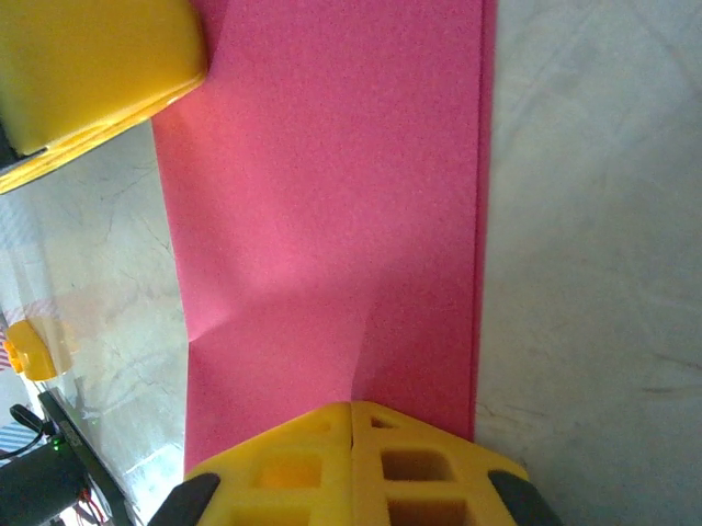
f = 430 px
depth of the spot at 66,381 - 35.2 cm
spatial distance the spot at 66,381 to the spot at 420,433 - 37.5 cm
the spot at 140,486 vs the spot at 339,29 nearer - The spot at 339,29
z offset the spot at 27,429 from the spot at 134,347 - 25.9 cm
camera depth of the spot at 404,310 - 7.5 cm
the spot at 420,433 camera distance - 7.5 cm
